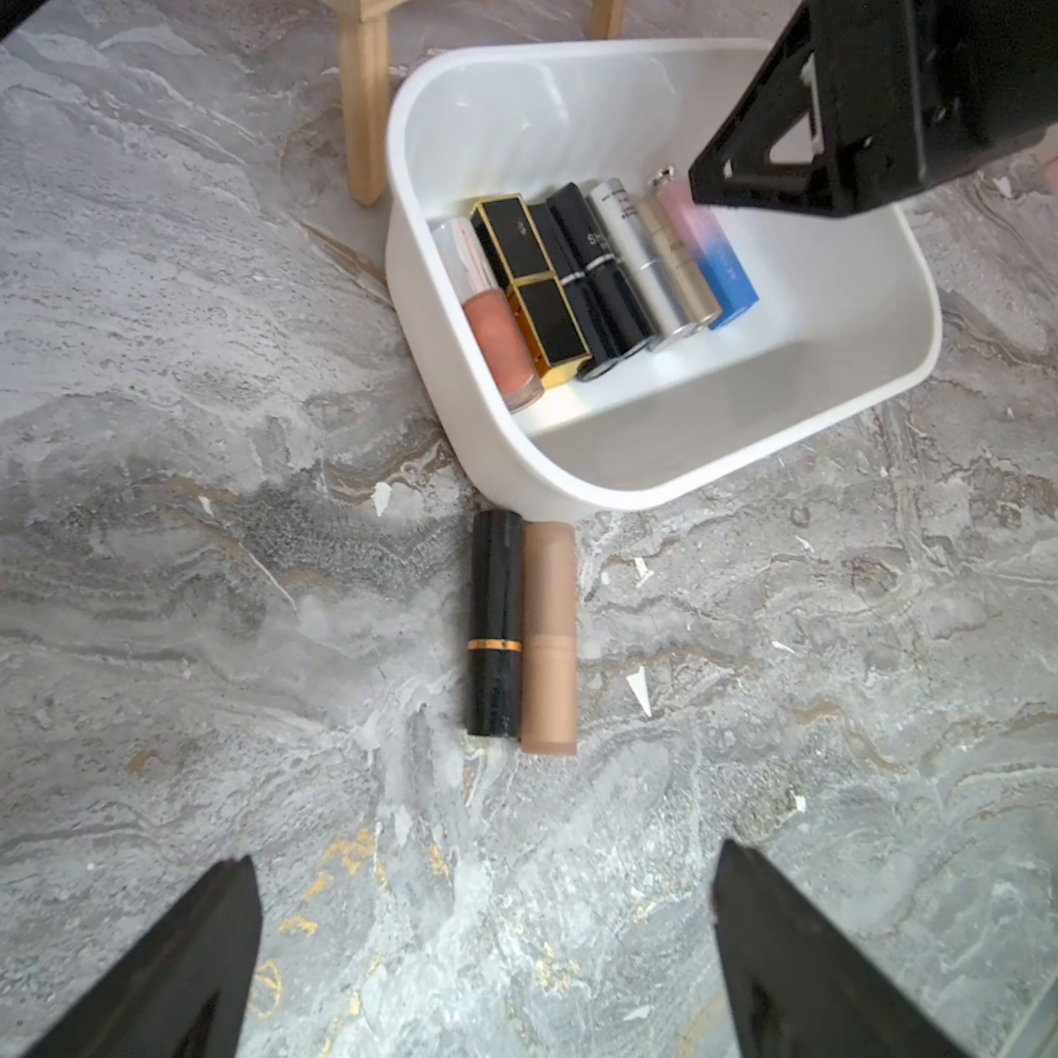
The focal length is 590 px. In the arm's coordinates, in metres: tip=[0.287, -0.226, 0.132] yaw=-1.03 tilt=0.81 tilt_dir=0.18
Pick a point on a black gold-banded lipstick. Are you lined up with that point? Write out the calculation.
Black gold-banded lipstick: at (494, 623)
Going straight down, the gripper lands at: (367, 794)
Error right in the image ≈ 0.040 m
Error up in the image ≈ 0.053 m
Image right, in the arm's axes = (cos(yaw), sin(yaw)) = (cos(-1.03), sin(-1.03)) = (0.515, -0.857)
Image up, in the arm's axes = (-sin(yaw), cos(yaw)) = (0.857, 0.515)
Move = error right × image right + error up × image up = 0.040 × (0.515, -0.857) + 0.053 × (0.857, 0.515) = (0.066, -0.007) m
New position = tip + move = (0.287, -0.226) + (0.066, -0.007) = (0.353, -0.233) m
Distance to move = √(0.066² + (-0.007)²) = 0.066 m
Lined up (within 0.02 m)? 0.066 ≥ 0.02, so no
